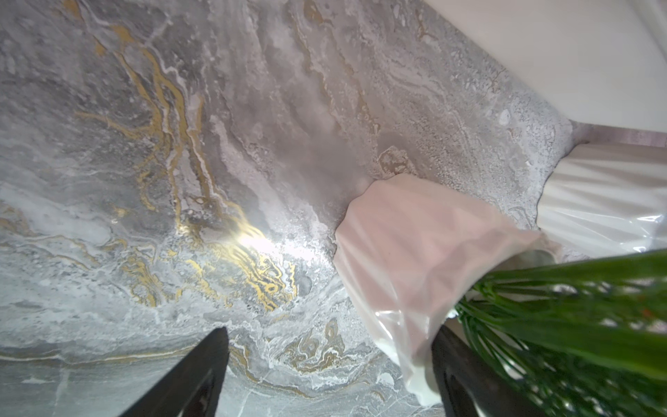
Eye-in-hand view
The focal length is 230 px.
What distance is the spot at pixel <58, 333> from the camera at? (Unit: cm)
~11.7 cm
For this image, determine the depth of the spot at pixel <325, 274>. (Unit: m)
~0.161 m
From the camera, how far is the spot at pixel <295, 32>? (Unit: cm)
~10.9 cm
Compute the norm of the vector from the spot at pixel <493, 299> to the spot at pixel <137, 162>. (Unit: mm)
~164 mm
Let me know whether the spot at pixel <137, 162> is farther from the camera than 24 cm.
no
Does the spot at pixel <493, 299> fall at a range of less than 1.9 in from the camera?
no
